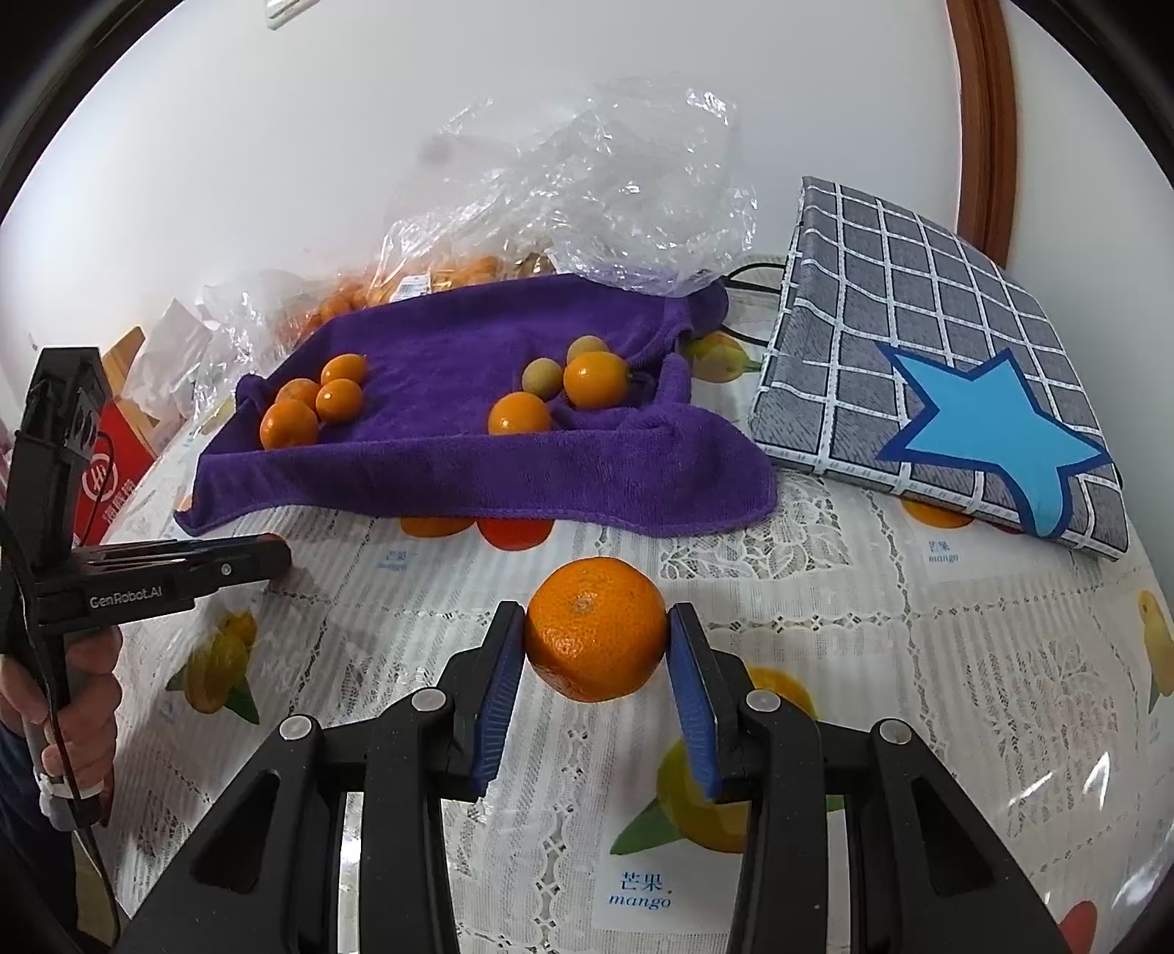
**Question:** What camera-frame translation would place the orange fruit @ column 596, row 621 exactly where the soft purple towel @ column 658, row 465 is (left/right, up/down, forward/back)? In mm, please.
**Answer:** right: 24 mm / up: 43 mm / forward: 65 mm

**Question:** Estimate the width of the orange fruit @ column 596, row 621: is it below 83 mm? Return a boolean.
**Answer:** true

